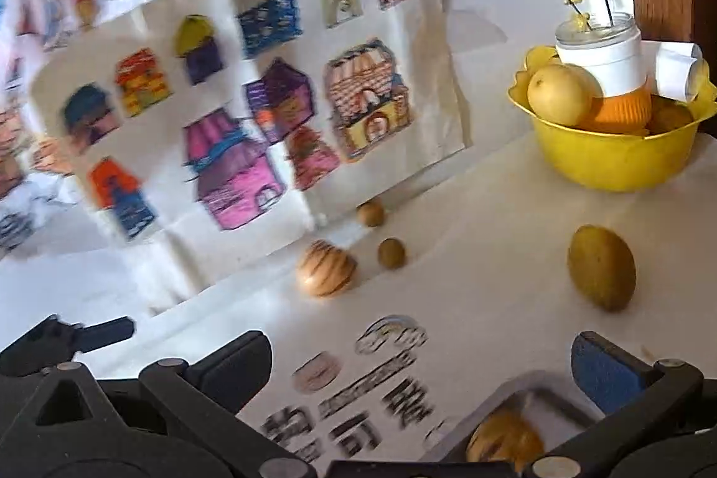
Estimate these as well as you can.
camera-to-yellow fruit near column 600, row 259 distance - 325 millimeters
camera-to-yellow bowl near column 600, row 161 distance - 386 millimeters
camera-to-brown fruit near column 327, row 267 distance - 392 millimeters
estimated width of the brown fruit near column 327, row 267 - 47 millimeters
